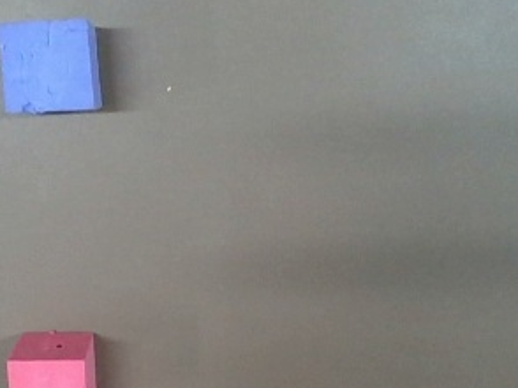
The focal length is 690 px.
For my lab report, what is the width of the purple-blue cube at <50, 57>?
=> 64 millimetres.
